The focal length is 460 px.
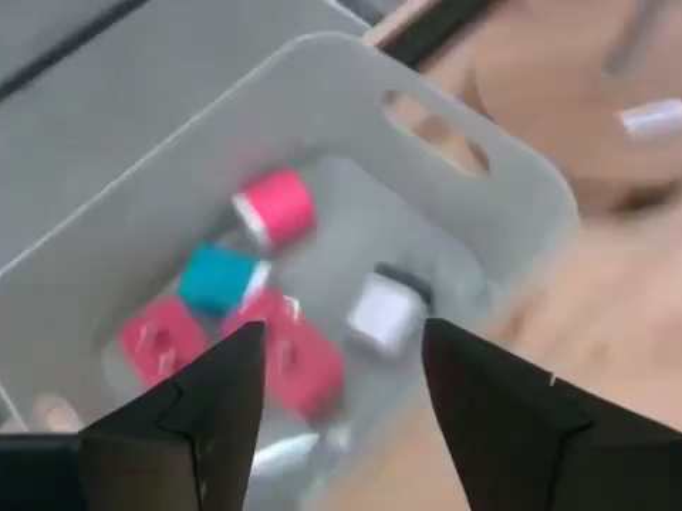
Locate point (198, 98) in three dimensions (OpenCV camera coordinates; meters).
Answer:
(-0.416, -0.456, 1.310)

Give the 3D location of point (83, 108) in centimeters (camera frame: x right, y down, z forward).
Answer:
(-76.1, -43.4, 130.0)

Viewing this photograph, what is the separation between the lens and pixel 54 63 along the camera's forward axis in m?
1.384

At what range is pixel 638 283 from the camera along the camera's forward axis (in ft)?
0.834

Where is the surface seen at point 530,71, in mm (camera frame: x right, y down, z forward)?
(109, -106, 274)

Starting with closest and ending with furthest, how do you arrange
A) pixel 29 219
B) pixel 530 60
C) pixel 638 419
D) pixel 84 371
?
1. pixel 638 419
2. pixel 84 371
3. pixel 530 60
4. pixel 29 219

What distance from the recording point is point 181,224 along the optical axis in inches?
8.81

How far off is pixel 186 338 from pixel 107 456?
162mm

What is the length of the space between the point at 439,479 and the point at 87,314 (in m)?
0.182

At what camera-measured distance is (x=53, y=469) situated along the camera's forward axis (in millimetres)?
33

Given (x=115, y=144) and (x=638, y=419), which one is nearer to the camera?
(x=638, y=419)

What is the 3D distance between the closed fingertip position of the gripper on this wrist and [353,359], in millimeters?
125

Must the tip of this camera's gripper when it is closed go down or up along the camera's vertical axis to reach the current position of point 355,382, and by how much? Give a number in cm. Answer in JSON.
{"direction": "down", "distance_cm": 4.2}

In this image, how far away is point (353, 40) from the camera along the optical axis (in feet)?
0.685

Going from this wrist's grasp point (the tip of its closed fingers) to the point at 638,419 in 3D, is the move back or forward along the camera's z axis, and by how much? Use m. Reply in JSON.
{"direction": "back", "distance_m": 0.046}

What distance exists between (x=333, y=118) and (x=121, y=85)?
134.9cm

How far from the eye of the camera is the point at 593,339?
0.241 meters

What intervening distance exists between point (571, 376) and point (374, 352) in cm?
9.8

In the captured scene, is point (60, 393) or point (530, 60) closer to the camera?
point (60, 393)

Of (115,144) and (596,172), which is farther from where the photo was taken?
(115,144)

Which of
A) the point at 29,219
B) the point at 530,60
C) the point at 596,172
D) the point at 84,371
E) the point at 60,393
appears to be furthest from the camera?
the point at 29,219

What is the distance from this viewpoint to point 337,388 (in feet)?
0.593

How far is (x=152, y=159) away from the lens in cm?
18.6

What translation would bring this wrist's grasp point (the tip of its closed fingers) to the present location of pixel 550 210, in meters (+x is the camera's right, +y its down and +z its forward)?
(0.079, -0.037, 0.074)

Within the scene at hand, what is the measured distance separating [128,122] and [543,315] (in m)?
1.319

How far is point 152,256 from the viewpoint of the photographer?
22.2 cm

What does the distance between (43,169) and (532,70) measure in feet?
4.372
